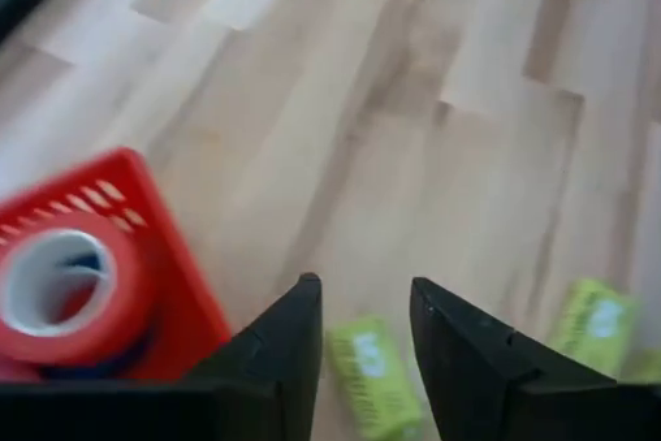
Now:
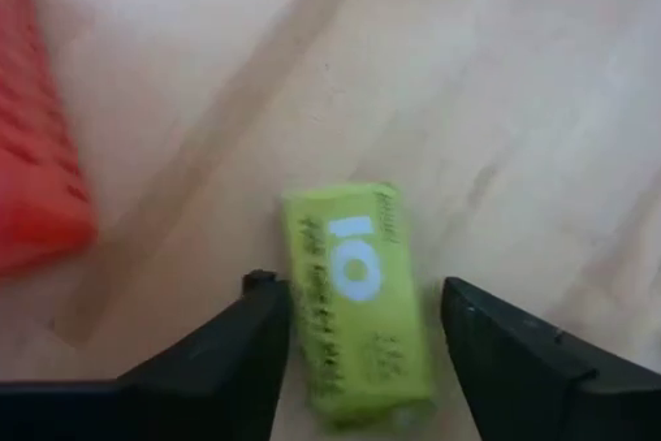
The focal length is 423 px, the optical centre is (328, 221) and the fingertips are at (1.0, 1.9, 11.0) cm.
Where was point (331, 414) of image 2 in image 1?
[373, 438]
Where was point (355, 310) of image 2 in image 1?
[375, 380]
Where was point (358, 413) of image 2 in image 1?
[386, 434]
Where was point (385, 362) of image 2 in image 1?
[394, 404]
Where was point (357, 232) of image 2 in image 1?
[368, 341]
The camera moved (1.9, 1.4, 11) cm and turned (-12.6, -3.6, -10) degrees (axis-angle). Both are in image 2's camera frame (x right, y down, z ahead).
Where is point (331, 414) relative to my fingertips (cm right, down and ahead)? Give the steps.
In image 1: (373, 438)
Lens distortion: small
With the camera's turn undone = (373, 438) rotated by (12.6, 3.6, 10) degrees = (367, 338)
Disparity in y = 338 - 414 = -76 px
Pixels from centre = 338 - 221 = 117 px
Depth = (focal length * move down - pixels from centre * move ahead) / disparity = (423 * 1.4 - 117 * 11) / (-76) = (592.2 - 1287) / (-76) = -694.8 / (-76) = 9.1 cm
Right of the camera = (x - centre x) * depth / focal length = (331 - 328) * 9.1 / 423 = 0.1 cm
Down from the camera = (y - centre y) * depth / focal length = (414 - 221) * 9.1 / 423 = 4.2 cm
Offset = (right, down, depth) - fingertips = (0.1, 4.2, 9.1) - (1.0, 1.9, 11.0) = (-0.9, 2.3, -1.9) cm
Between the fingers? maybe
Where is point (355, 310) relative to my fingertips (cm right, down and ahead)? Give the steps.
In image 1: (375, 380)
Lens distortion: small
With the camera's turn undone = (375, 380) rotated by (12.6, 3.6, 10) degrees = (379, 289)
Disparity in x = 379 - 355 = 24 px
Pixels from centre = 379 - 328 = 51 px
Depth = (focal length * move right - pixels from centre * move ahead) / disparity = (423 * 1.9 - 51 * 11) / 24 = (803.7 - 561) / 24 = 242.7 / 24 = 10.1 cm
Right of the camera = (x - centre x) * depth / focal length = (355 - 328) * 10.1 / 423 = 0.6 cm
Down from the camera = (y - centre y) * depth / focal length = (310 - 221) * 10.1 / 423 = 2.1 cm
Offset = (right, down, depth) - fingertips = (0.6, 2.1, 10.1) - (1.0, 1.9, 11.0) = (-0.4, 0.2, -0.9) cm
Between the fingers? yes
